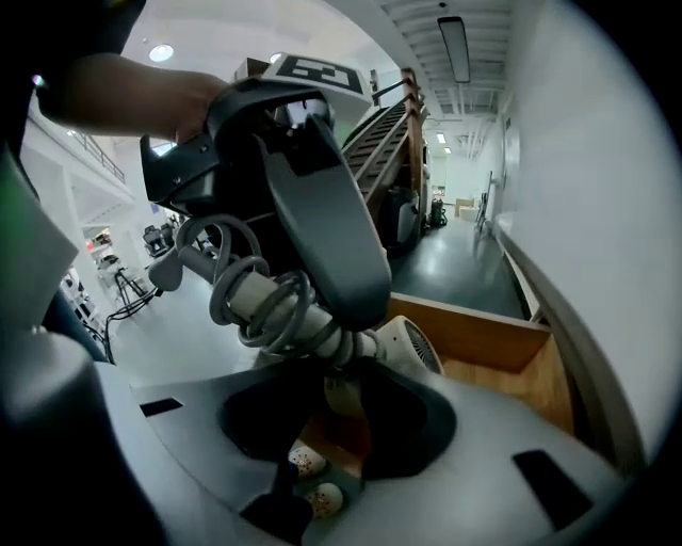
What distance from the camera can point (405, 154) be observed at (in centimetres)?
170.5

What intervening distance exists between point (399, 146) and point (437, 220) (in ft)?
7.538

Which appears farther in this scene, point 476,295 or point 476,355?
point 476,295

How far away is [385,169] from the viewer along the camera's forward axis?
137.5 centimetres

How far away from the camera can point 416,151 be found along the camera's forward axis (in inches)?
66.84

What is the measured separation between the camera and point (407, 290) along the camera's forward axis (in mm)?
1345

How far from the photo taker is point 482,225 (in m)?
2.825

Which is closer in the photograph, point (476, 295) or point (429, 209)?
point (476, 295)

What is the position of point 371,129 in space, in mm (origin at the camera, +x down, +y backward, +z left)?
(-1029, -874, -215)

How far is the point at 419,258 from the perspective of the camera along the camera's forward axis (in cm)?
190.7

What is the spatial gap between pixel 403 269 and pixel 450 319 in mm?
1608

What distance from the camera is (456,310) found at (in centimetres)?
18.4

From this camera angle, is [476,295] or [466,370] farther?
[476,295]

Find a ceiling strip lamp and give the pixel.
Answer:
[455, 48]

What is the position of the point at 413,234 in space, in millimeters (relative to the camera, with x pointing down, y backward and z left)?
(-598, -2122, -1049)

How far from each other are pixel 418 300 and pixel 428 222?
136.77 inches

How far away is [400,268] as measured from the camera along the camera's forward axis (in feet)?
5.693

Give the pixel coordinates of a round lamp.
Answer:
(161, 52)

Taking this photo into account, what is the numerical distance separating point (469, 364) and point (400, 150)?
7.156 ft
